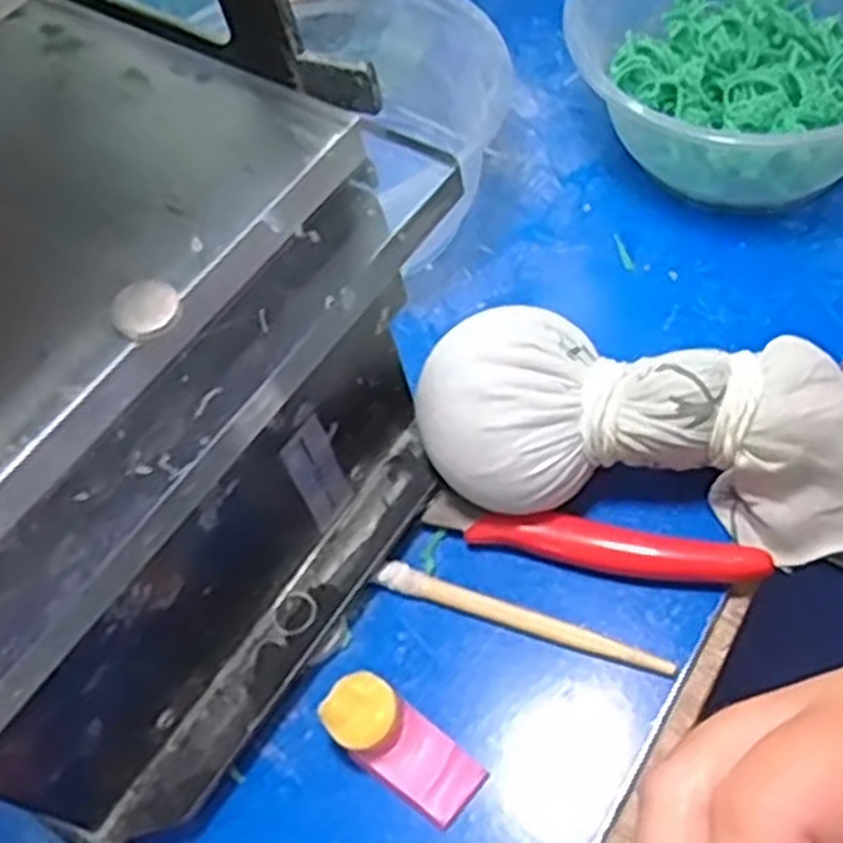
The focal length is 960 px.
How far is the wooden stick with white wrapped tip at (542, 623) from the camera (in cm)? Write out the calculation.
Edges: (378, 570), (676, 670)
Physical span ≈ 9.4 cm
Span in the image = √((676 - 378)² + (670 - 570)²) = 314 px
Depth = focal length × physical span / span in the image = 960 × 9.4 / 314 = 28.7 cm
